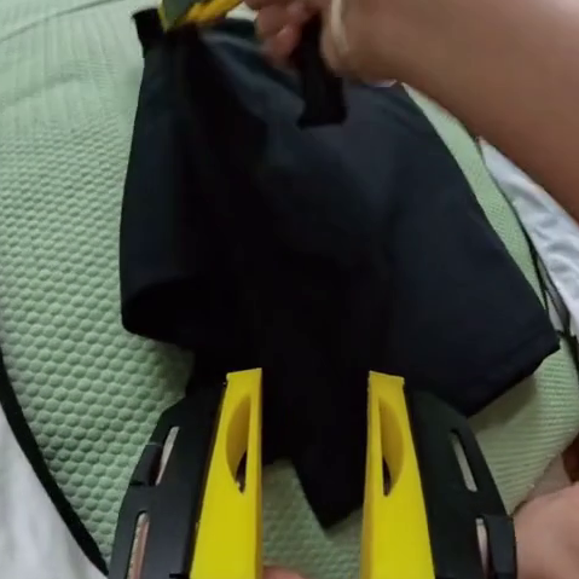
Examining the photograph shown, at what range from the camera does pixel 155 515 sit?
0.064 m

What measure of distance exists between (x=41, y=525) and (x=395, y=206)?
346 millimetres

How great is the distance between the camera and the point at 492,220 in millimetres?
416

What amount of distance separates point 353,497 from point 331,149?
0.296 metres

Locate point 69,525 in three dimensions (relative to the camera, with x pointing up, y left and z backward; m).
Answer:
(-0.124, 0.135, -0.141)

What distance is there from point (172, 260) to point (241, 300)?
51 mm

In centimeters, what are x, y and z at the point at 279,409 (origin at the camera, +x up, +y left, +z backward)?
(-7.6, 0.7, -20.9)

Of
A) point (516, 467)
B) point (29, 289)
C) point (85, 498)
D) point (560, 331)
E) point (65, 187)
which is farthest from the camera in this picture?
point (560, 331)

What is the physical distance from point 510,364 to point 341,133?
0.276m

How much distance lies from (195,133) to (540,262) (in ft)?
1.506

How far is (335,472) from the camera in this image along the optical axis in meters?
0.204

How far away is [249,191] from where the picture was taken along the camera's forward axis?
25.2cm

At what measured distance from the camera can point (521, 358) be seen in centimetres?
26.8

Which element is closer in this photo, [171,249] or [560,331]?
[171,249]

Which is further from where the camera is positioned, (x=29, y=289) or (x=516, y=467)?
(x=516, y=467)

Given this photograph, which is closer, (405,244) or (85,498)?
(85,498)

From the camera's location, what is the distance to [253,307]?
8.68 inches

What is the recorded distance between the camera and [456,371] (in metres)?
0.266

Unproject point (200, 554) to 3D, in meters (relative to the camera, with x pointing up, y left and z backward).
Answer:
(-0.054, 0.021, -0.055)

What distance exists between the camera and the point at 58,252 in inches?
8.29

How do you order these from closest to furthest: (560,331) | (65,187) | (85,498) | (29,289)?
(85,498), (29,289), (65,187), (560,331)

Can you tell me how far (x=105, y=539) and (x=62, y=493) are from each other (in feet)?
0.130

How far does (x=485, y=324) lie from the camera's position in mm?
291
